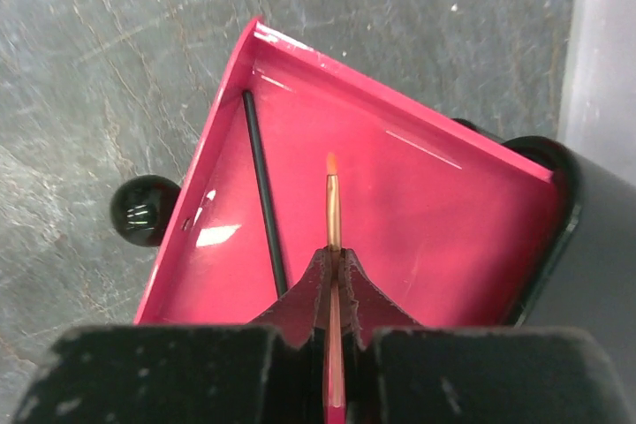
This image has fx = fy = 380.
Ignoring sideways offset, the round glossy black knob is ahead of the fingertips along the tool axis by 17 millimetres.
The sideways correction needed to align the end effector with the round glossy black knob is 77 millimetres to the left.
